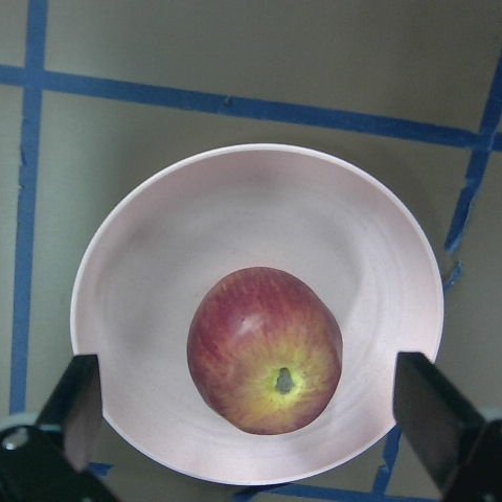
Report the distance the plate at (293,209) lies ahead of the fingertips along the gripper's heading. I need it in centimeters. Answer in JSON. -> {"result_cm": 11.3}
Report the distance the apple lies ahead of the fingertips along the gripper's heading. I need it in centimeters. Answer in JSON. -> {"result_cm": 5.1}
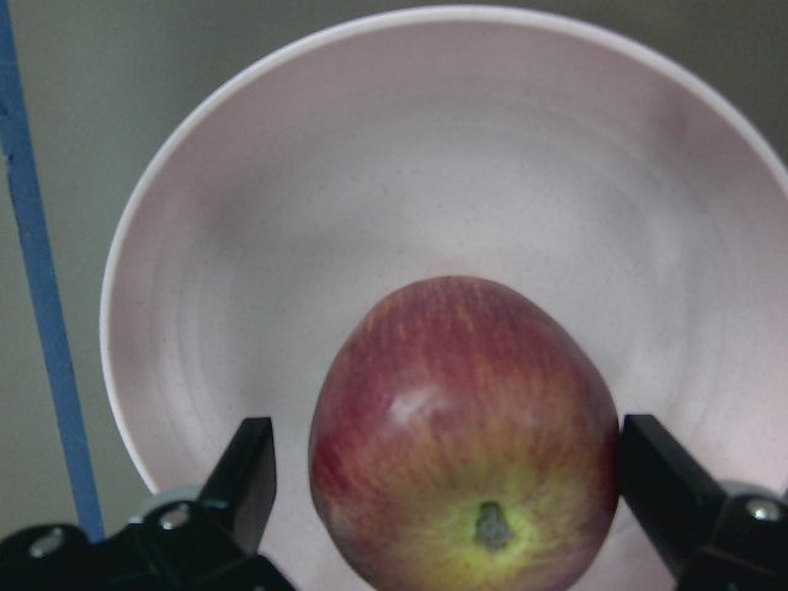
Report the distance the bowl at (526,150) lies ahead of the fingertips along the gripper's heading. I need it in centimeters. Answer in JSON. -> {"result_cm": 1.0}
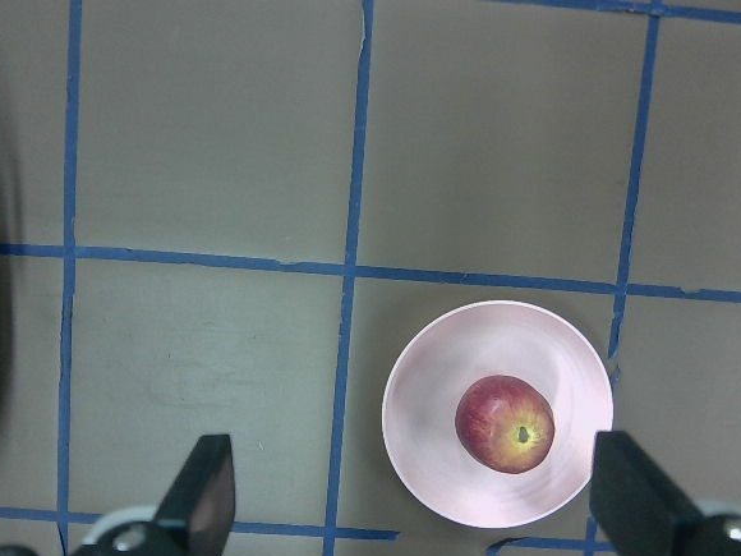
Report the distance the bowl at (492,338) lies ahead of the fingertips along the gripper's heading. I need it in centimeters. Answer in JSON. -> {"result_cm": 35.7}
